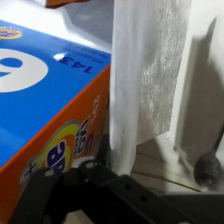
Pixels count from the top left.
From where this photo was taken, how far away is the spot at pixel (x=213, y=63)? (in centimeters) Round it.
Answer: About 28 centimeters.
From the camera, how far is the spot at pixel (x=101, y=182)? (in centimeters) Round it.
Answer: About 10 centimeters.
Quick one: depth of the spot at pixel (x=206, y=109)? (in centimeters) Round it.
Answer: About 32 centimeters.
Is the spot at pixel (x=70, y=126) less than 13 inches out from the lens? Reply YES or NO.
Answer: YES.
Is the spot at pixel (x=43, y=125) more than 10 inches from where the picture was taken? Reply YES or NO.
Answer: NO.
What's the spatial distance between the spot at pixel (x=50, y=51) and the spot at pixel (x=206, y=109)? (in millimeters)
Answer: About 226 millimeters.
